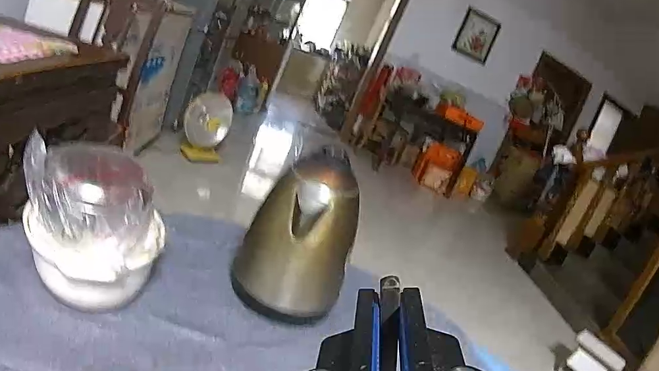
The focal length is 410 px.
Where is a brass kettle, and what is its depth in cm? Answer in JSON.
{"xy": [301, 245], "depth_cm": 47.9}
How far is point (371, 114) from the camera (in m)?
4.417
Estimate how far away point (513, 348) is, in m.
1.866
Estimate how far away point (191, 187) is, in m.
2.008
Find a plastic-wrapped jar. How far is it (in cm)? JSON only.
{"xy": [90, 232], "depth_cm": 32.0}
